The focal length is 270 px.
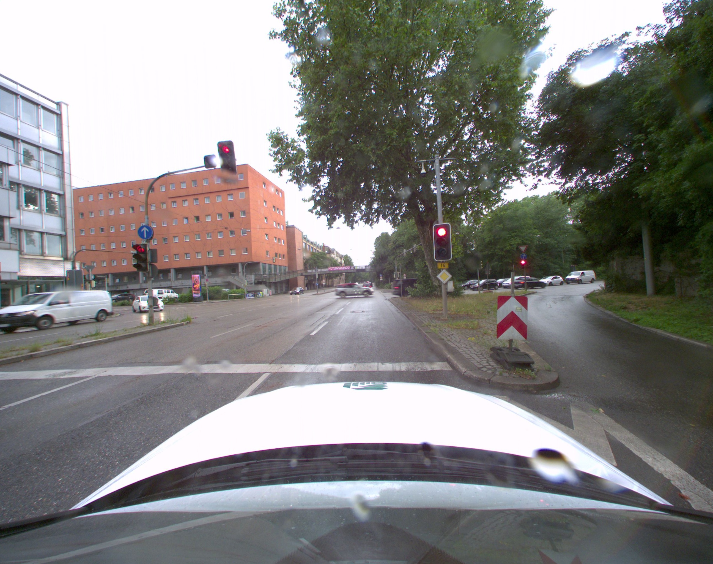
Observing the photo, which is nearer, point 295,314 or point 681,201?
point 681,201

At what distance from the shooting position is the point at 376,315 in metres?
12.4

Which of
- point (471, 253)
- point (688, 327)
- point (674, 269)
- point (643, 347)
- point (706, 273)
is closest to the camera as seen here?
point (643, 347)

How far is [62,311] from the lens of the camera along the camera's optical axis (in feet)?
46.5

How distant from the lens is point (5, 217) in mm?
17475

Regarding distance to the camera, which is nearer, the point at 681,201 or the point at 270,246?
the point at 681,201

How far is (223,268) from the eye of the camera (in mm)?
60786

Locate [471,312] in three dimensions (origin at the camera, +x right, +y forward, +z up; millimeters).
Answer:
(4609, 11142, -1339)

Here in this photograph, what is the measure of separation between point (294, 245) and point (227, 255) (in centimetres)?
2375

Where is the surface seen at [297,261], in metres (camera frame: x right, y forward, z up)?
(-19.03, 79.40, 5.61)

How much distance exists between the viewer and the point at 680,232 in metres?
14.3

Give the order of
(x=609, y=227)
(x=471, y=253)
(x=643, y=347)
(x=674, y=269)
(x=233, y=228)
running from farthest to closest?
(x=471, y=253) → (x=233, y=228) → (x=609, y=227) → (x=674, y=269) → (x=643, y=347)

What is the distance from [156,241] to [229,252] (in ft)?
60.1

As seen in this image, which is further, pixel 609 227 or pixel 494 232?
pixel 494 232

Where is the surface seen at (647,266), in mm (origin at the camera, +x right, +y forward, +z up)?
(16500, 15406, 784)

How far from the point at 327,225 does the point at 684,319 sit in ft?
55.9

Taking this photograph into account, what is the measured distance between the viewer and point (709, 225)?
28.8 feet

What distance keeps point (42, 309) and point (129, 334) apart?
362 inches

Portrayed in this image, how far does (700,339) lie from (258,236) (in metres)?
62.3

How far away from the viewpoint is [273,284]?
6519cm

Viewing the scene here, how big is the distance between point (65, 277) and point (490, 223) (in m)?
62.5

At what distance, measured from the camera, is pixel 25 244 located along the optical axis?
20.9 m

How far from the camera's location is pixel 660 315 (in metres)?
9.96
